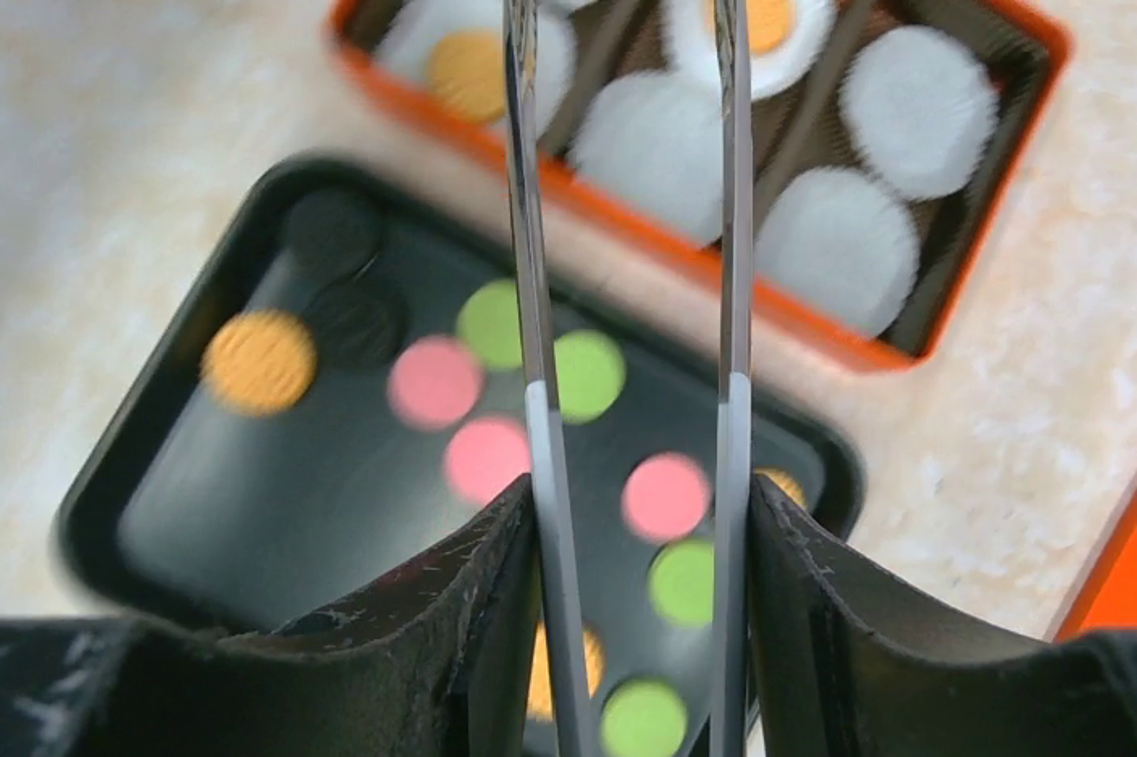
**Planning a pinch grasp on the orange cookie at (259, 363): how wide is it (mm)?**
I'd put it at 50 mm.

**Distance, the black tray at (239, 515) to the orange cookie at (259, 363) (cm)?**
It's about 7.7 cm.

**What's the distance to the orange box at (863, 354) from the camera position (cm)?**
Approximately 34.8 cm.

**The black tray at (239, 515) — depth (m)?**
Close to 0.347 m.

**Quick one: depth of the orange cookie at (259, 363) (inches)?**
The depth is 13.4 in.

